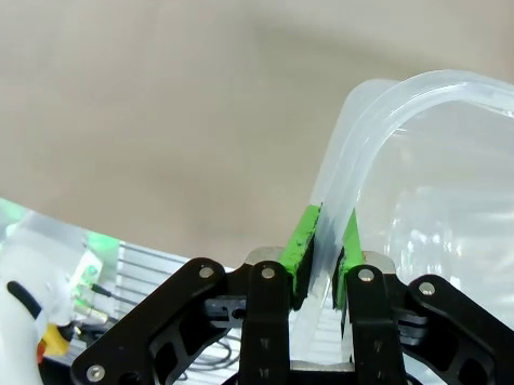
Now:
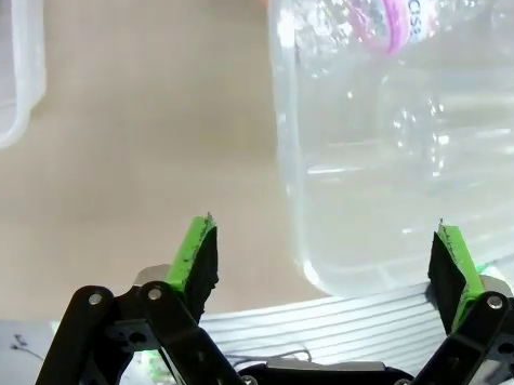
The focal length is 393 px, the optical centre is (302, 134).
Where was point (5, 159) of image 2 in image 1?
[21, 8]
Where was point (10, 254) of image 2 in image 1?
out of view
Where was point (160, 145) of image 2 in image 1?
[177, 46]
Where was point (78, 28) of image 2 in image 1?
out of view
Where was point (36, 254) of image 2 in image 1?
[8, 117]
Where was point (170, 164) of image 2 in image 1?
[179, 70]
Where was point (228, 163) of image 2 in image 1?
[237, 91]
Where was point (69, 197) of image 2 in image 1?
[65, 67]
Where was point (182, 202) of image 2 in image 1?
[175, 114]
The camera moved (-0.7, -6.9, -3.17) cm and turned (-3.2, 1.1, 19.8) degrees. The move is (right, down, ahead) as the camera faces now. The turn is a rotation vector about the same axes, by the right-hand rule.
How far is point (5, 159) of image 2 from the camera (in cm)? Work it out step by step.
Same point in image 1: (21, 8)
Lens distortion: too large to triangulate
Depth by eye ≈ 34.5 cm
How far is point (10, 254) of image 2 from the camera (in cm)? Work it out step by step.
Same point in image 1: out of view, so can't triangulate
Depth by eye ≈ 37.3 cm
